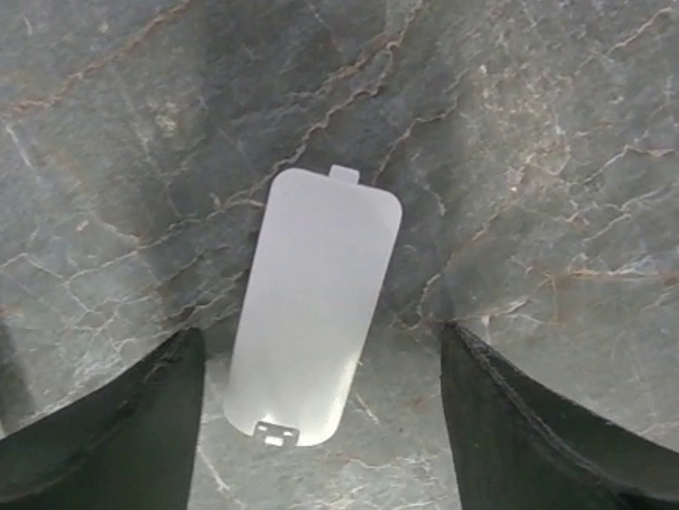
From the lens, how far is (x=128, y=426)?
0.09 m

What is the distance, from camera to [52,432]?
0.286 ft

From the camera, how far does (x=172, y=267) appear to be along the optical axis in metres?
0.15

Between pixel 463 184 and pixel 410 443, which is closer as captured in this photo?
pixel 463 184

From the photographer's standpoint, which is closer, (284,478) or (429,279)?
(429,279)

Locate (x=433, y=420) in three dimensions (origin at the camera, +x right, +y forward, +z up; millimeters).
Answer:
(23, 161, -40)

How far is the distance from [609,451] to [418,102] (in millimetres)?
77

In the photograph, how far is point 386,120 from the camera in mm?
134

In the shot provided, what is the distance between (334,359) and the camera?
14.6 centimetres

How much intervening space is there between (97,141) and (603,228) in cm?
10.7

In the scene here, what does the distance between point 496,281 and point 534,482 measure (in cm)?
7.0

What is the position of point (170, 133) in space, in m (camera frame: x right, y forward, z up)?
(-0.034, 0.135, 0.024)

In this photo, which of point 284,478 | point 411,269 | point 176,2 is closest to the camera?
point 176,2

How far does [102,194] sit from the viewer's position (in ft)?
0.46

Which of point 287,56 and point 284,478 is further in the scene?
point 284,478

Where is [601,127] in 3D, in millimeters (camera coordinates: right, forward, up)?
(52, 135, 25)

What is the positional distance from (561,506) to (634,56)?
0.304 ft

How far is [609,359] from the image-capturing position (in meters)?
0.15

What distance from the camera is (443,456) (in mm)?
165

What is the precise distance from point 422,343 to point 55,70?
3.78 inches

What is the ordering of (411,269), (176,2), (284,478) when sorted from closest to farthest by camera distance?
(176,2) < (411,269) < (284,478)

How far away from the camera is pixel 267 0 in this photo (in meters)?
0.13

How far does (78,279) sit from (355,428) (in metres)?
0.07
